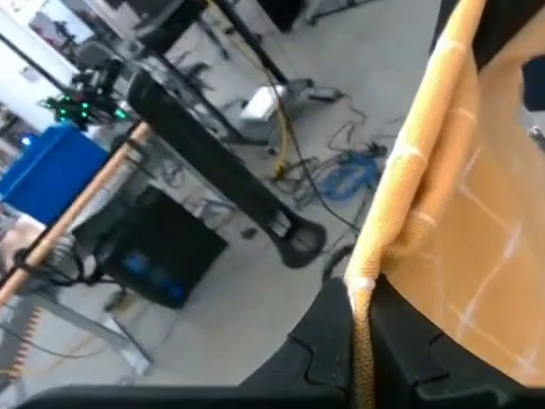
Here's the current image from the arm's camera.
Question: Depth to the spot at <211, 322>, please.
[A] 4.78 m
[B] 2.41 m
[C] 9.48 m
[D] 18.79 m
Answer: B

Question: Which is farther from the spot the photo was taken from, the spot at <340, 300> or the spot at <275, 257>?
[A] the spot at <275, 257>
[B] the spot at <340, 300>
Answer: A

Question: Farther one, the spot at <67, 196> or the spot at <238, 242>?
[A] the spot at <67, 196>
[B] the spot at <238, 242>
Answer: B

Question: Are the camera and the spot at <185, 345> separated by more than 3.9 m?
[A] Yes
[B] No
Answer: B

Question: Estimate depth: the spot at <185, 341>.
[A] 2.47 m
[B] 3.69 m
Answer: A

